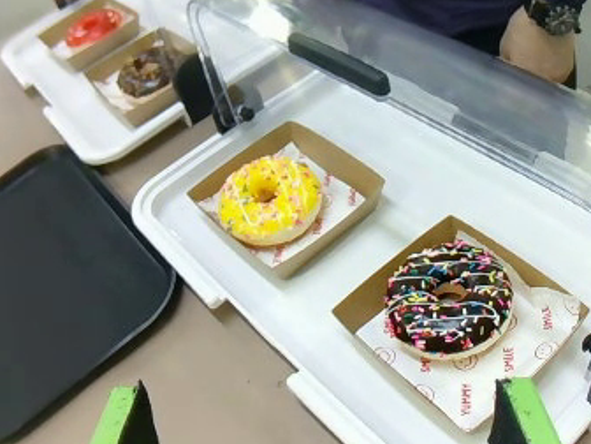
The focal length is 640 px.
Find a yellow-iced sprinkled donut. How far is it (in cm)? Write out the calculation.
Pixel: (269, 199)
Endpoints: (218, 201), (321, 201)
Size in pixels = 321 - 218 = 103 px
Real size ~ 9.4 cm
Distance = focal length * real size / size in pixels = 640 * 9.4 / 103 = 58.4 cm
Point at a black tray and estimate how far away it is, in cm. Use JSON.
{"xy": [36, 282], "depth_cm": 58.0}
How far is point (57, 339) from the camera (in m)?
0.527
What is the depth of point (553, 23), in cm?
69.7
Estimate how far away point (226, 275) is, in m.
0.537
